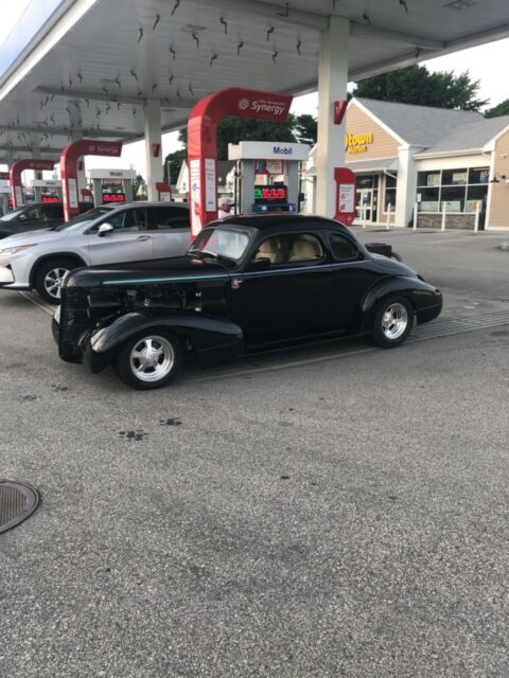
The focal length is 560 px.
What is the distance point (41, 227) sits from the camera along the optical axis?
1702 centimetres

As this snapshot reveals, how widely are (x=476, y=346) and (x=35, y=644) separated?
6.20 m

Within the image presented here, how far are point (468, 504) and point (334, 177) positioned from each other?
944 cm

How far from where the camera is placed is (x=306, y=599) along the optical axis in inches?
104

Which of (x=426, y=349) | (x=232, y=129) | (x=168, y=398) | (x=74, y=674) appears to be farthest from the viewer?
(x=232, y=129)

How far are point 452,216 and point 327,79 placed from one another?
1876 cm

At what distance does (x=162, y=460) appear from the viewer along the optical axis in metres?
4.08

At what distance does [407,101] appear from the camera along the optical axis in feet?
175

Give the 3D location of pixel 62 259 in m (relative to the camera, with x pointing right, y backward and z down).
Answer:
(-3.42, -9.96, -1.42)

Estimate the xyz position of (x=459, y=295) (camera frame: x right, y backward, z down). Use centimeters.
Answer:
(395, -1080, -85)

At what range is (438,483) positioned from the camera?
12.1 ft

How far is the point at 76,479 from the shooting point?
3.80m

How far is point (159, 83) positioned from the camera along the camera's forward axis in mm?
18297

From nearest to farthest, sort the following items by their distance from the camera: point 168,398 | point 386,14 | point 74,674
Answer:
point 74,674 → point 168,398 → point 386,14

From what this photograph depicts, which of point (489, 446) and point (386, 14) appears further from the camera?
point (386, 14)

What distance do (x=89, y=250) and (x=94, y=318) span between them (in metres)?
4.85

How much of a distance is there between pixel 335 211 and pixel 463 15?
463 centimetres

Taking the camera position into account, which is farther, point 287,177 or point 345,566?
point 287,177

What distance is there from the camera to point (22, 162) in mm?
27266

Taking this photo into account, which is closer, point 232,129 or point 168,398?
point 168,398

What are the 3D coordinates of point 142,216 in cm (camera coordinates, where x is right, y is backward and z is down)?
(-210, -1055, -230)

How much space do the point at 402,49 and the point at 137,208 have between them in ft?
27.2

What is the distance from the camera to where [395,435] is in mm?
4441
